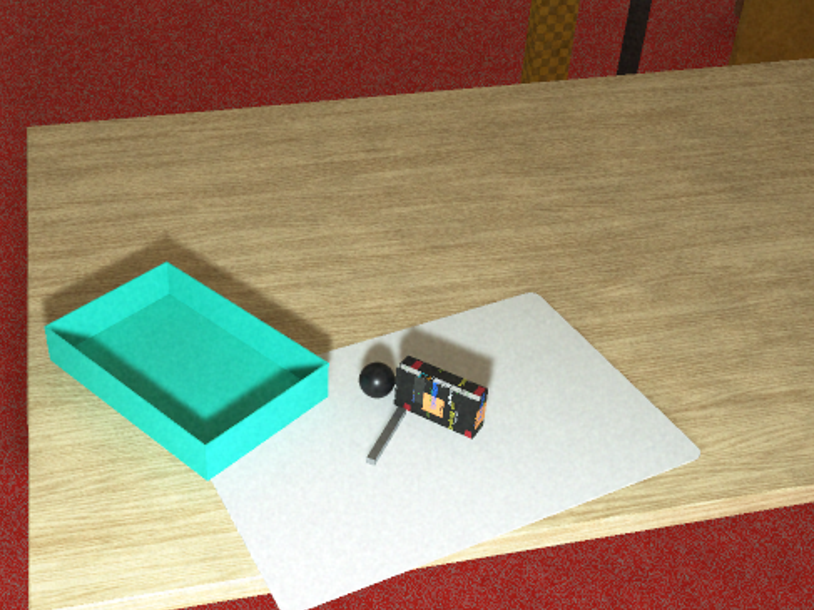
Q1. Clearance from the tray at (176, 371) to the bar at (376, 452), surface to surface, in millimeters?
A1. 78 mm

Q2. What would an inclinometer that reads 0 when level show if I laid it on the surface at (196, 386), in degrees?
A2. 0°

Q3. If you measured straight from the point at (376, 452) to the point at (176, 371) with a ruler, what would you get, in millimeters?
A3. 255 mm

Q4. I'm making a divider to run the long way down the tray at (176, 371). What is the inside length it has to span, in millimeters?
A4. 265 mm

